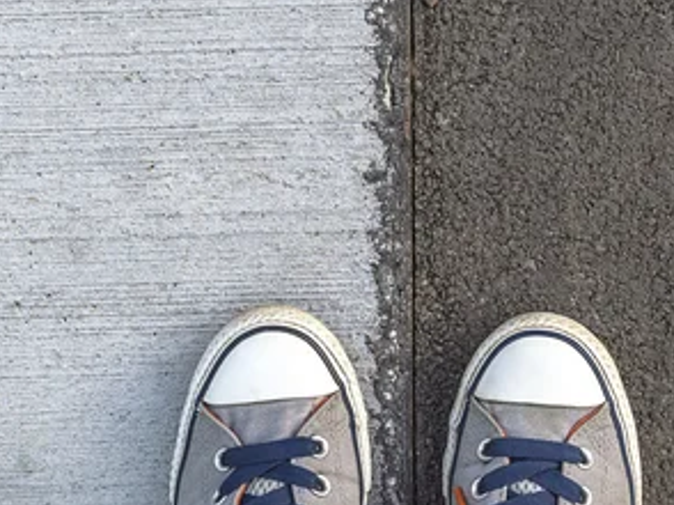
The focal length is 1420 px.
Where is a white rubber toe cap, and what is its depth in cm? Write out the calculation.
Pixel: (269, 370)
Opposite edges: (209, 382), (326, 366)
Apparent size = √((326 − 209)² + (382 − 366)²) = 118 px
Real size ≈ 6.6 cm
Depth = focal length × real size / apparent size = 1420 × 6.6 / 118 = 79.4 cm
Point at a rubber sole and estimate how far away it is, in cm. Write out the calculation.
Pixel: (303, 329)
Opposite edges: (196, 373), (356, 379)
Apparent size = √((356 − 196)² + (379 − 373)²) = 160 px
Real size ≈ 9.0 cm
Depth = focal length × real size / apparent size = 1420 × 9.0 / 160 = 79.9 cm
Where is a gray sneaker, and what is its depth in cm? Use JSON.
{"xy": [544, 474], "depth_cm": 81.3}
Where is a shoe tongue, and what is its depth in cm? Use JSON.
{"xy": [260, 432], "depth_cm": 81.5}
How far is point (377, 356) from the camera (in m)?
0.810
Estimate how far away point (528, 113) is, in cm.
79.5
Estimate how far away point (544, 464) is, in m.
0.812
